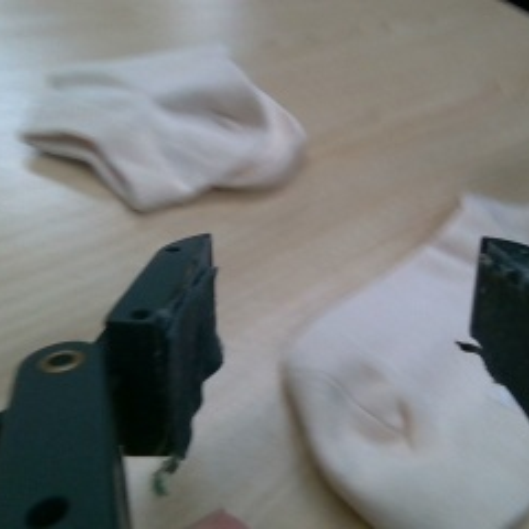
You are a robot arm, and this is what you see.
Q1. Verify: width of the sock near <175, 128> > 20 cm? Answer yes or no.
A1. No.

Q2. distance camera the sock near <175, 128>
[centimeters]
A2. Estimated at 19.5 cm.

